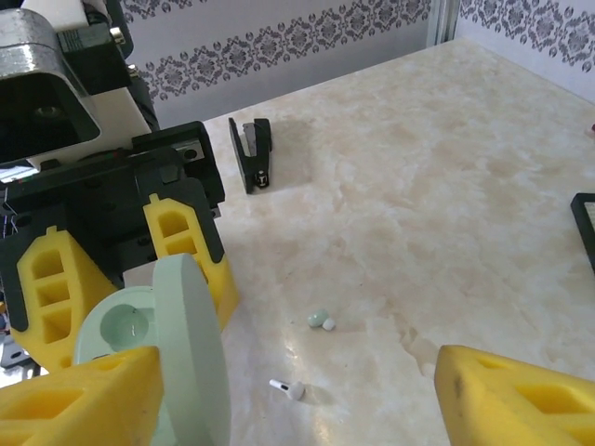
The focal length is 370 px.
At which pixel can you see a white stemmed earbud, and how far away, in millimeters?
(290, 388), 322 millimeters

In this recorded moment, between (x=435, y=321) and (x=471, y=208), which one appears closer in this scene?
(x=435, y=321)

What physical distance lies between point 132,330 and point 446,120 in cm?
55.4

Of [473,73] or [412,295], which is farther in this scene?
[473,73]

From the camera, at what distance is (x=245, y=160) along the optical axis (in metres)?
0.511

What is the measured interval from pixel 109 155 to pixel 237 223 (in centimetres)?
31.4

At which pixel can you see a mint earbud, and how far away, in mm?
(321, 321), 360 mm

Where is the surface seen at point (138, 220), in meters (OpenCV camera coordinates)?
(-0.079, -0.003, 0.181)

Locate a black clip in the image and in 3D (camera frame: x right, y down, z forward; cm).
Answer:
(253,153), at (-6.5, -10.6, 53.3)

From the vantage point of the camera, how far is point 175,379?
8.7 cm

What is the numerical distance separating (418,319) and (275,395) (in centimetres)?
15.4

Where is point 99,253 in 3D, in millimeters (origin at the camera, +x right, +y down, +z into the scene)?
(-93, 12, 172)

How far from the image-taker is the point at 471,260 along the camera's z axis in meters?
0.390

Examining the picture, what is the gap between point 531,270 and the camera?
37.1 cm

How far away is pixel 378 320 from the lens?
362 mm

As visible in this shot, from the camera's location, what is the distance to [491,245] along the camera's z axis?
399mm

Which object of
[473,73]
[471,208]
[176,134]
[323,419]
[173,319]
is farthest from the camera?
[473,73]

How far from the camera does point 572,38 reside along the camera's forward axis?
1.742ft

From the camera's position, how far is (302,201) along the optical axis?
487mm

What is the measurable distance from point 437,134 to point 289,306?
343mm
